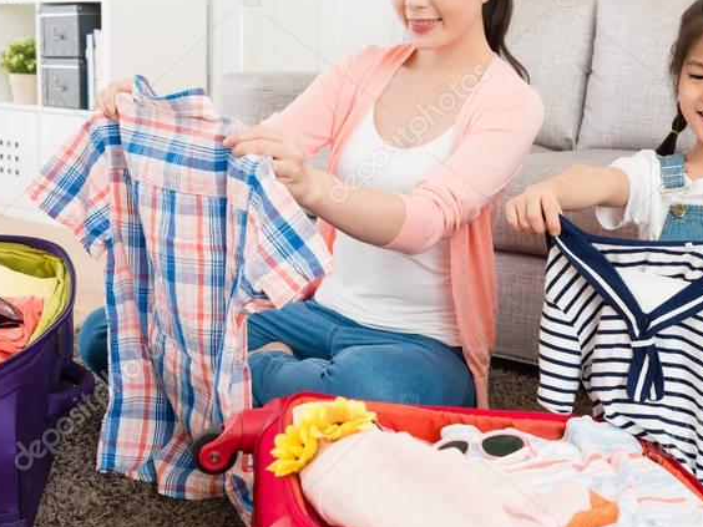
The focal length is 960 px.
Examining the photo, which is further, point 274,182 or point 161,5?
point 161,5

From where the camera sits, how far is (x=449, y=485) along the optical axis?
783mm

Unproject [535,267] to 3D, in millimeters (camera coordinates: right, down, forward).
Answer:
(344, 6, 1804)

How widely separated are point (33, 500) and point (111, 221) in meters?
0.35

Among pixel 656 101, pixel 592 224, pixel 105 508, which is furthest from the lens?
pixel 656 101

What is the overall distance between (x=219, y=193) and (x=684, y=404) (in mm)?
584

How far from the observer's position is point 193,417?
121cm

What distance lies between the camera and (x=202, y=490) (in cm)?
126

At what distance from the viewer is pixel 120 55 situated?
9.97ft

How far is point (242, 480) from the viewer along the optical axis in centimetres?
119

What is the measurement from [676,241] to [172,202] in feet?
1.92

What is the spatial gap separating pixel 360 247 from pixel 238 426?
42 centimetres

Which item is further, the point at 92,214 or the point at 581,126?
the point at 581,126

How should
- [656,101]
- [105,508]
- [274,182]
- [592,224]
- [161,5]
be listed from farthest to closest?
[161,5] → [656,101] → [592,224] → [105,508] → [274,182]

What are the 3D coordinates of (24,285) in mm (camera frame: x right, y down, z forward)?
(-477, 32, 1396)

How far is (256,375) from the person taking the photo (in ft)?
4.16

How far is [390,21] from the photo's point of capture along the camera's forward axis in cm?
315

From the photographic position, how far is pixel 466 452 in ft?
3.01

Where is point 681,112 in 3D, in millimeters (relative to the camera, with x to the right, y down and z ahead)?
(458, -210, 1325)

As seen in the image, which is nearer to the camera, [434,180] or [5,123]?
[434,180]

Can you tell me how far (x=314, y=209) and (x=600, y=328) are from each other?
358mm

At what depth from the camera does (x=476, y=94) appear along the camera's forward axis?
4.24ft

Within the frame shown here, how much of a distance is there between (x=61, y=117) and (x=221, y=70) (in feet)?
2.22
